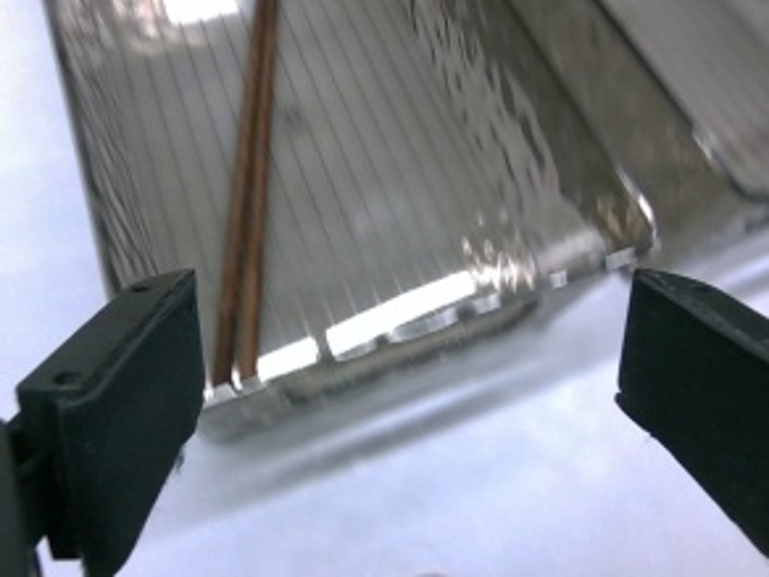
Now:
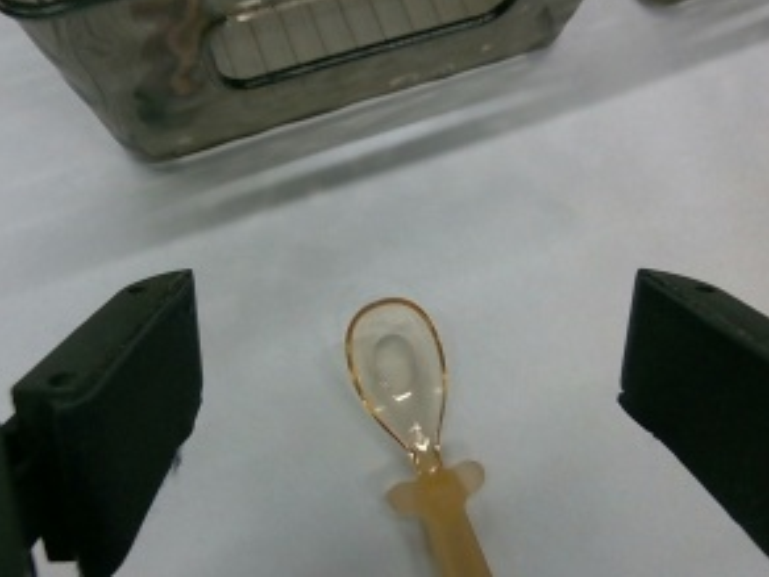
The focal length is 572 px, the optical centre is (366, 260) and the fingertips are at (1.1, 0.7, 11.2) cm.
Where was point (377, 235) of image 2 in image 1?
[412, 500]
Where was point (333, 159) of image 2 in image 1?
[371, 429]
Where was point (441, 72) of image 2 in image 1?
[459, 347]
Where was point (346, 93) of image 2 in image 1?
[380, 371]
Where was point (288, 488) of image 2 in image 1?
out of view
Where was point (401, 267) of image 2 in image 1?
[433, 530]
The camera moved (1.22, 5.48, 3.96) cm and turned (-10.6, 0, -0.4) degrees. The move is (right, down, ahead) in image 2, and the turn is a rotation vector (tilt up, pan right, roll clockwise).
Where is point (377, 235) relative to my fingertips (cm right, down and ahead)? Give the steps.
Same point in image 1: (412, 500)
Lens distortion: small
Without the rotation = (412, 500) rotated by (10.6, 0, 0.4) degrees = (408, 384)
Parallax in y = 384 - 235 = 149 px
Pixels from centre = 384 - 260 = 124 px
Depth = (focal length * move down - pixels from centre * move ahead) / parallax = (572 * 5.48 - 124 * 3.96) / 149 = (3134.56 - 491.04) / 149 = 2643.52 / 149 = 17.7 cm
Right of the camera = (x - centre x) * depth / focal length = (377 - 366) * 17.7 / 572 = 0.3 cm
Down from the camera = (y - centre y) * depth / focal length = (235 - 260) * 17.7 / 572 = -0.8 cm
Offset = (right, down, depth) - fingertips = (0.3, -0.8, 17.7) - (1.1, 0.7, 11.2) = (-0.8, -1.5, 6.5) cm
Would closing now pinch that exact spot? no
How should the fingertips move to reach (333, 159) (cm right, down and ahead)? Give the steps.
Same point in image 1: (371, 429)
Lens distortion: small
Without the rotation = (371, 429) rotated by (10.6, 0, 0.4) degrees = (370, 319)
Parallax in y = 319 - 159 = 160 px
Pixels from centre = 319 - 260 = 59 px
Depth = (focal length * move down - pixels from centre * move ahead) / parallax = (572 * 5.48 - 59 * 3.96) / 160 = (3134.56 - 233.64) / 160 = 2900.92 / 160 = 18.1 cm
Right of the camera = (x - centre x) * depth / focal length = (333 - 366) * 18.1 / 572 = -1.0 cm
Down from the camera = (y - centre y) * depth / focal length = (159 - 260) * 18.1 / 572 = -3.2 cm
Offset = (right, down, depth) - fingertips = (-1.0, -3.2, 18.1) - (1.1, 0.7, 11.2) = (-2.1, -3.9, 6.9) cm
Would closing now pinch that exact spot? no
